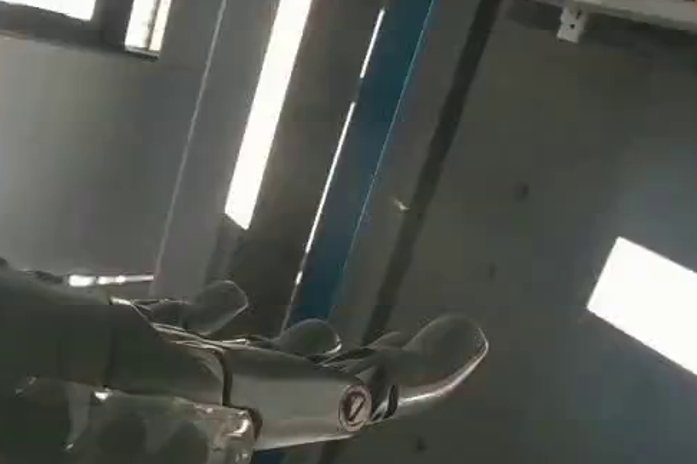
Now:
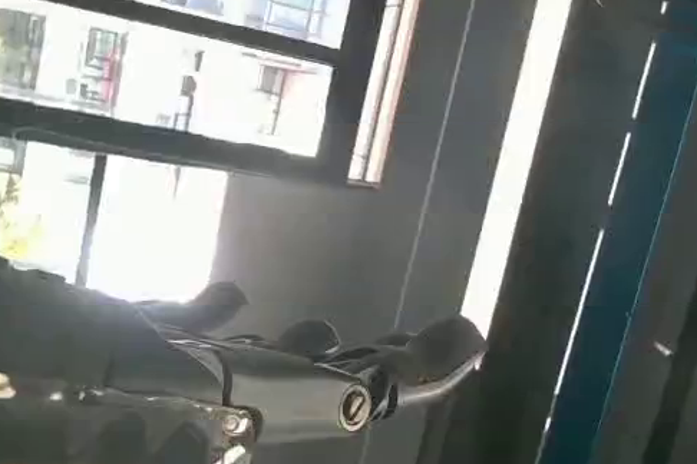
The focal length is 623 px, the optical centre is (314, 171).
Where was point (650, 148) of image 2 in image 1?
[395, 31]
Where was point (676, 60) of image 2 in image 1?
out of view
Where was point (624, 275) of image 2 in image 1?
[370, 141]
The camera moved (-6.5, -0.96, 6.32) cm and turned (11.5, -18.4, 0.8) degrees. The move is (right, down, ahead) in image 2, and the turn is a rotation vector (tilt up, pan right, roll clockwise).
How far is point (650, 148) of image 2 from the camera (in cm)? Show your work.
Same point in image 1: (395, 31)
Lens distortion: small
Corrected for the turn = (395, 31) rotated by (-11.5, 18.4, -0.8) degrees = (609, 149)
Parallax in x = 609 - 650 = -41 px
Pixels from centre = 609 - 314 = 295 px
Depth = (focal length * move right - pixels from centre * move ahead) / parallax = (623 * (-6.5) - 295 * 6.32) / (-41) = (-4049.5 - 1864.4) / (-41) = -5913.9 / (-41) = 144.2 cm
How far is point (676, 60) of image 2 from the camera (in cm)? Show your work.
Same point in image 1: out of view, so can't triangulate
Depth by eye: about 143.1 cm
